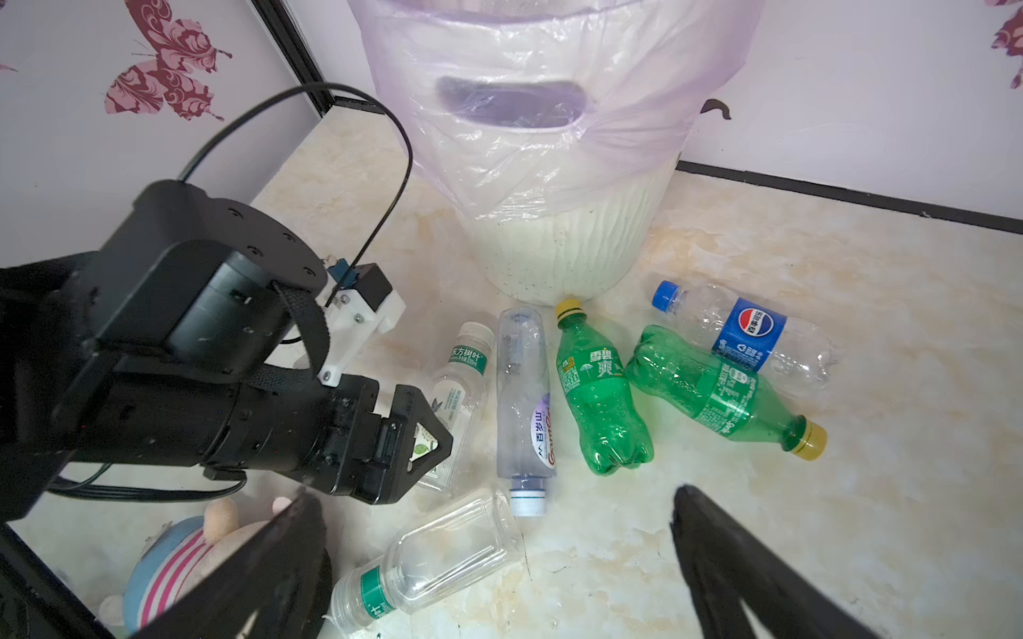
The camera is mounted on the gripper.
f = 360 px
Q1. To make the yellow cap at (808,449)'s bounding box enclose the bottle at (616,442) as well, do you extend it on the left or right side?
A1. Left.

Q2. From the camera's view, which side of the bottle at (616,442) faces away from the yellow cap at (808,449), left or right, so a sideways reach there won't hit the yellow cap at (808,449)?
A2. Left.

